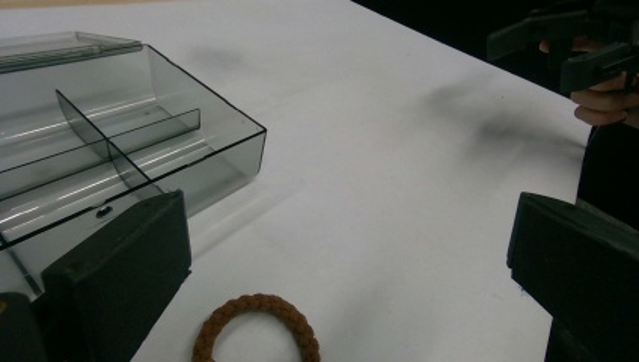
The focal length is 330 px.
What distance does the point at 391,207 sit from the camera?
233 millimetres

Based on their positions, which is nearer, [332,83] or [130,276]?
[130,276]

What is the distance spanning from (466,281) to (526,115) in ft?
0.99

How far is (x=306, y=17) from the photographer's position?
48.1cm

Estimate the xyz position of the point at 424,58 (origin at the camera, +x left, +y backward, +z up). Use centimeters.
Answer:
(-15.0, -46.9, 17.7)

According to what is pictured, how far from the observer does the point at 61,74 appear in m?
0.20

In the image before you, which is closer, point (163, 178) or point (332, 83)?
point (163, 178)

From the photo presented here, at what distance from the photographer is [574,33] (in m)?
0.28

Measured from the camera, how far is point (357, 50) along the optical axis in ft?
1.42

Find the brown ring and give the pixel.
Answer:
(258,326)

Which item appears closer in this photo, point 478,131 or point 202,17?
point 478,131

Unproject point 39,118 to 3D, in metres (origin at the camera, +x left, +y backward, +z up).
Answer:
(0.176, -0.204, 0.040)

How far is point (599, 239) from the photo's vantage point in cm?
6.2

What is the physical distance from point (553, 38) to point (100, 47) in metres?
0.37

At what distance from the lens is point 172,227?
0.253 feet

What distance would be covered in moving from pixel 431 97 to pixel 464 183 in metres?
0.15

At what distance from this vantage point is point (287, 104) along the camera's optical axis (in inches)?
11.75
